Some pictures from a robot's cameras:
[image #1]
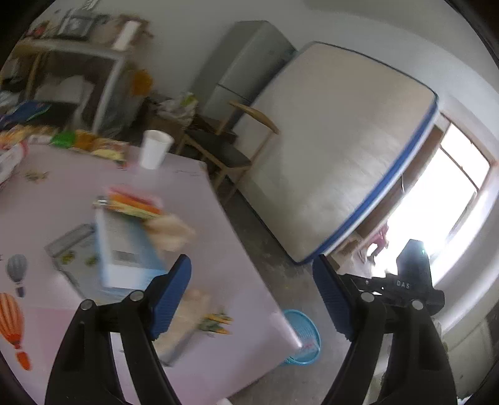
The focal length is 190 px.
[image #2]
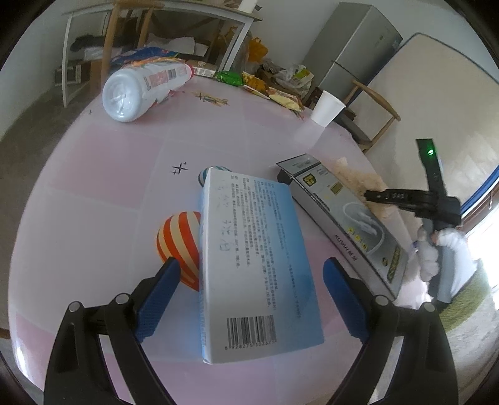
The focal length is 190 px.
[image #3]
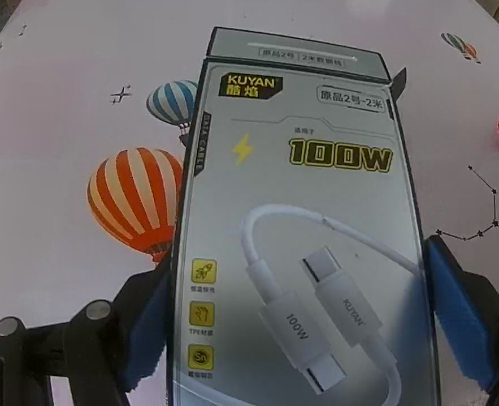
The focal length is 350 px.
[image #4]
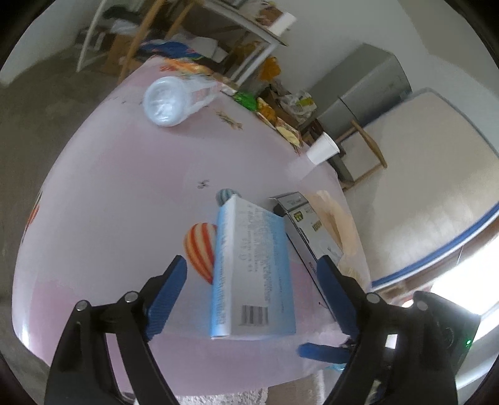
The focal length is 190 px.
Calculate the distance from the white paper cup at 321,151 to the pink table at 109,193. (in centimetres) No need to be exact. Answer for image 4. ~52cm
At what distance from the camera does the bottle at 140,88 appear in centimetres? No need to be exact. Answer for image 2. I'd estimate 14cm.
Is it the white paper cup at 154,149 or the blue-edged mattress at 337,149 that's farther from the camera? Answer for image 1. The blue-edged mattress, it's more distant.
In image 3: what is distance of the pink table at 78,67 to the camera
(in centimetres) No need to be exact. 23cm or so.
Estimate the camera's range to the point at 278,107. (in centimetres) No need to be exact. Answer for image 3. 12cm from the camera.
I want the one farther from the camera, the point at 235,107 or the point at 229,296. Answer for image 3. That would be the point at 235,107.
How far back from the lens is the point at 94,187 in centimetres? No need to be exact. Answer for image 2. The camera is 12cm from the point at 94,187.
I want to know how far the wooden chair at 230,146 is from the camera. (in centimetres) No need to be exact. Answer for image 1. It's roughly 129cm from the lens.
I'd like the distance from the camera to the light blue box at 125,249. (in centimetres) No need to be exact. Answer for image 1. 18cm.
